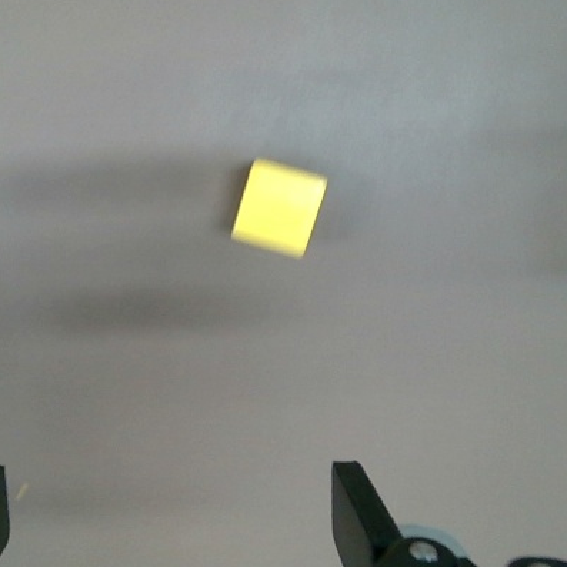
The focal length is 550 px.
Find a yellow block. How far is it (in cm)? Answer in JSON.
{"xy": [280, 202], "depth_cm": 34.8}
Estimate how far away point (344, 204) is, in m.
0.396
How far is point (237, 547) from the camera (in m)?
0.460
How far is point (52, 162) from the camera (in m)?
0.405
